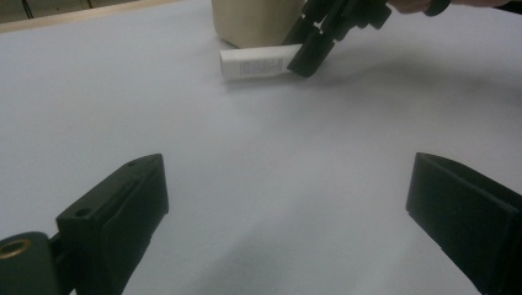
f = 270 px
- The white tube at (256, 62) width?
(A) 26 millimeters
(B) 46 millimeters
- (A)
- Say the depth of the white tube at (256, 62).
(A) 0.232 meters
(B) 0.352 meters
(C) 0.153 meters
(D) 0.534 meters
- (A)
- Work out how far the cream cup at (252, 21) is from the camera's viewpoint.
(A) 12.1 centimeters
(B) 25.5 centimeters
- (B)
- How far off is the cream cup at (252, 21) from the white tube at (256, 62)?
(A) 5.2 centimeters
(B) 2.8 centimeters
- (A)
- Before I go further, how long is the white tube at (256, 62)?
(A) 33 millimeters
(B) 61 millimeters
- (B)
